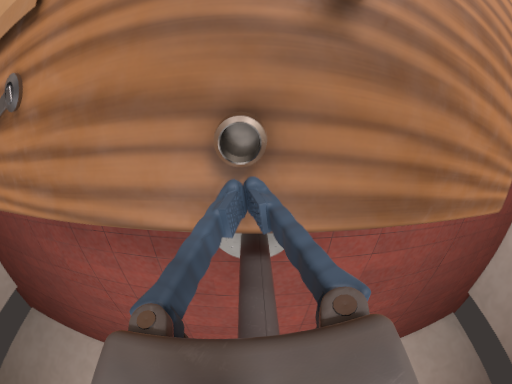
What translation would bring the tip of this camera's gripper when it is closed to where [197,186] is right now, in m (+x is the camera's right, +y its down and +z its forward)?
(-0.051, -0.008, 0.033)

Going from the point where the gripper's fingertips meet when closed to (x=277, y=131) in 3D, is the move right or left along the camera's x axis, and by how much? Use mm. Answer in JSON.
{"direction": "right", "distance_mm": 29}

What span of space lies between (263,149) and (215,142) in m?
0.041

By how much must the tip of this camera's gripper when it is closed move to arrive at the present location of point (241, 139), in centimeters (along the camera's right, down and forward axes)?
(-0.4, -5.0, 0.9)

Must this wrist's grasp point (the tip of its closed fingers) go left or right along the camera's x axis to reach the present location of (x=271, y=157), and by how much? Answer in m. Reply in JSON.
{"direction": "right", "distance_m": 0.024}

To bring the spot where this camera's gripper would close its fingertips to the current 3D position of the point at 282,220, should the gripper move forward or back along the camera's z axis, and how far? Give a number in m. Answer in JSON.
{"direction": "back", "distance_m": 0.058}

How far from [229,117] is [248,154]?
0.042 meters

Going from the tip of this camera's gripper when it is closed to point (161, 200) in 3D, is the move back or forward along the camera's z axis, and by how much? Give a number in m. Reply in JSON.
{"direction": "forward", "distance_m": 0.039}

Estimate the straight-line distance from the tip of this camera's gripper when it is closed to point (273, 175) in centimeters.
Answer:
4.5

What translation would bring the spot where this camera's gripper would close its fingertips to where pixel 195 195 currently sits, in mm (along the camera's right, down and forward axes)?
(-55, 2, 38)

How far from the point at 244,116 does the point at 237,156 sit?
4.3 cm

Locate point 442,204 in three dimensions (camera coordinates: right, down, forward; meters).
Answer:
(0.296, 0.020, 0.236)

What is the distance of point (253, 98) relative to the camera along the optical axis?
17.3 centimetres

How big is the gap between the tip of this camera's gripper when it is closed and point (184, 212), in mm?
88

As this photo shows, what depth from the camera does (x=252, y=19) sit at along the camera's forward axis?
5.47 inches

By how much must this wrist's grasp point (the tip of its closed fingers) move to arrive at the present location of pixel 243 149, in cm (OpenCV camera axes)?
(-0.2, -4.1, 1.4)

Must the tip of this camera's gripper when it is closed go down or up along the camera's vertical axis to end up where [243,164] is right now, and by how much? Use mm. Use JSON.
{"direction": "up", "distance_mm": 25}

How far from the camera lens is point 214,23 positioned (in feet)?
0.456

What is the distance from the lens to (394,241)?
1.413 meters

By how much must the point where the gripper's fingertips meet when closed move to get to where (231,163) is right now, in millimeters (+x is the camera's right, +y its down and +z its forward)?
(-12, -26, -1)
